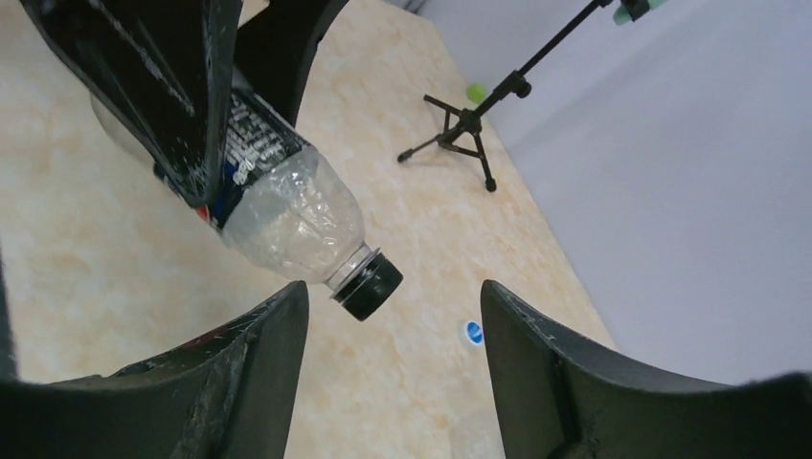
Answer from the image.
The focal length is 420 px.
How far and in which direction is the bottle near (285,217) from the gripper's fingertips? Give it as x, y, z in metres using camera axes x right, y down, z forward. (-0.044, -0.026, 0.016)
